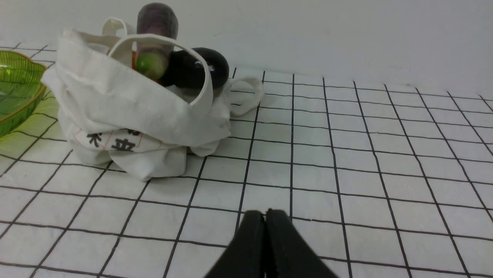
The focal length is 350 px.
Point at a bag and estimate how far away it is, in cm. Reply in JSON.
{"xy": [131, 124], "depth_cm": 29.3}
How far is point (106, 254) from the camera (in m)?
0.287
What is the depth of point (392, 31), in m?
0.541
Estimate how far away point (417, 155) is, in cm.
43.5
